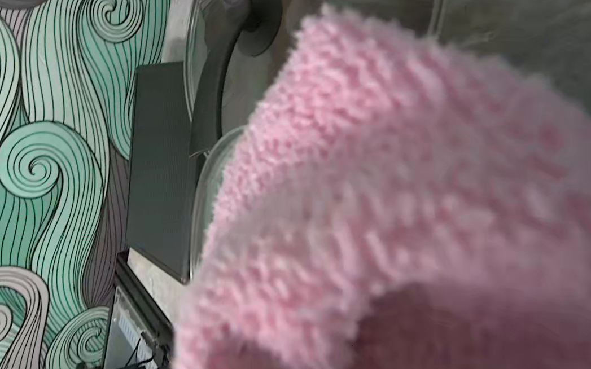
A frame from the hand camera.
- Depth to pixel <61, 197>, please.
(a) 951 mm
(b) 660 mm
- b
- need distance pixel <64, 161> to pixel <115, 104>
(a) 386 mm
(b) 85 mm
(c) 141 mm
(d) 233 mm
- c
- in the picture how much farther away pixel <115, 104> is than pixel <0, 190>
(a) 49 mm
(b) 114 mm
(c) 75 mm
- b
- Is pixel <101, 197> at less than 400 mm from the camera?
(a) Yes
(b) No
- b
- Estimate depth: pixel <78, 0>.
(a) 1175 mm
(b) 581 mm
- b
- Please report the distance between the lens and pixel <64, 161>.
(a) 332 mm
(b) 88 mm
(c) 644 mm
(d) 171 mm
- c
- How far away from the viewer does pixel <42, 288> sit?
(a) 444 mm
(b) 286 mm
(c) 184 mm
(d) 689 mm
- d
